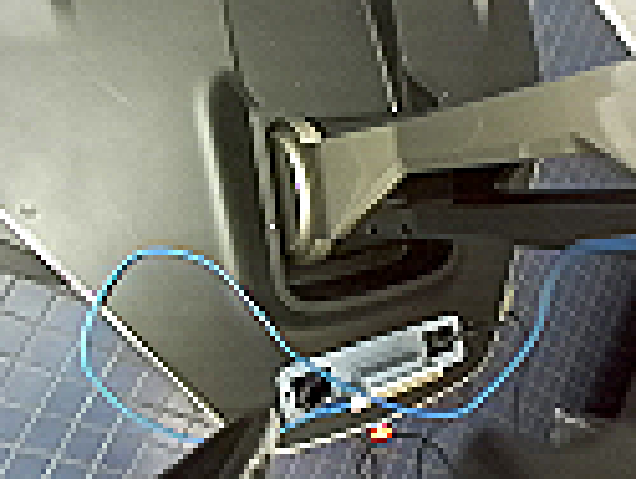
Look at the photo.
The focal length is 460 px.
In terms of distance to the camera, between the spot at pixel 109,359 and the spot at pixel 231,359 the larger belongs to the spot at pixel 109,359.
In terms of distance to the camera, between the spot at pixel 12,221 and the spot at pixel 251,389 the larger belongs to the spot at pixel 251,389.
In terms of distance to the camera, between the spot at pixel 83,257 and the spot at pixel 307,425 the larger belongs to the spot at pixel 307,425.
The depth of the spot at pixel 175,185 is 39.5cm.
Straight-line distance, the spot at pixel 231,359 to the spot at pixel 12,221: 20.1cm.
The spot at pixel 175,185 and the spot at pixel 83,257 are 9.2cm apart.
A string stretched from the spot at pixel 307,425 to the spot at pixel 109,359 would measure 37.7cm.
